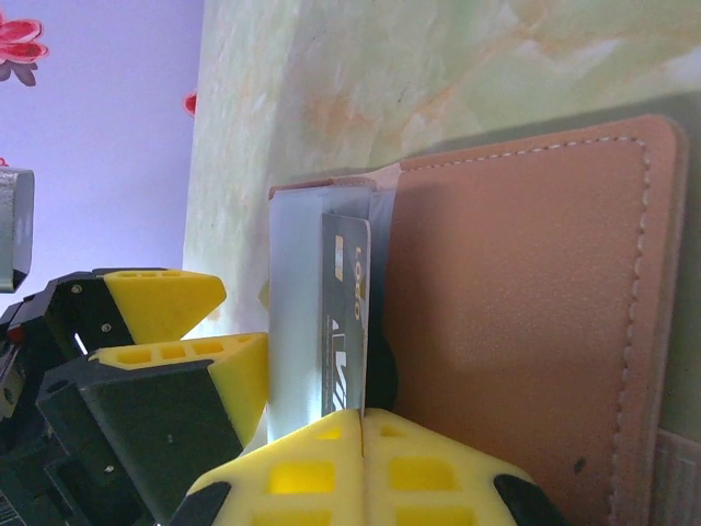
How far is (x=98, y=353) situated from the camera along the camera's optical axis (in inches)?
5.44

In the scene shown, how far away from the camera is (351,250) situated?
0.11 m

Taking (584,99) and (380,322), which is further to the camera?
(380,322)

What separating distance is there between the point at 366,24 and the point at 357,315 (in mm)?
97

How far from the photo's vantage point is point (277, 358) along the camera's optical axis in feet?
0.50

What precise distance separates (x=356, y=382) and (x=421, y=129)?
0.07 m

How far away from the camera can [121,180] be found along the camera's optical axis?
1.835 feet

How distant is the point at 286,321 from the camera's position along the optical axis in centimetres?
14.5

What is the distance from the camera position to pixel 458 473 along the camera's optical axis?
0.218ft

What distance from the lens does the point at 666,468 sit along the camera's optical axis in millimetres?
57

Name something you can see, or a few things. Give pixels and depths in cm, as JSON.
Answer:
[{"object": "black credit card", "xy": [347, 312], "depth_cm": 11.1}]

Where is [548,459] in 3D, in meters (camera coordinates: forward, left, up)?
(0.071, -0.033, -0.033)

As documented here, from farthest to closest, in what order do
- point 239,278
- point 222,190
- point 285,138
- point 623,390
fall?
point 222,190 > point 239,278 > point 285,138 > point 623,390

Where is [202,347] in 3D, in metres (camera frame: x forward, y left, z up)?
(0.151, 0.054, -0.030)

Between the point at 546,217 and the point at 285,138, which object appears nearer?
the point at 546,217

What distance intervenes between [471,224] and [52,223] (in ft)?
1.99

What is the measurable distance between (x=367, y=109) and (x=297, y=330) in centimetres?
7.5

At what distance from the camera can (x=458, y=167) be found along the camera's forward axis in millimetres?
91
